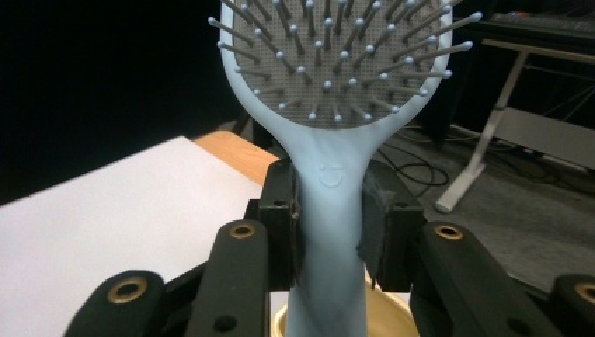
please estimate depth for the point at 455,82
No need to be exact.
Looks like 156 cm.
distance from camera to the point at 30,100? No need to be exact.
Looks like 79 cm.
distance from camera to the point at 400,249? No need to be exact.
It's about 8 cm away.
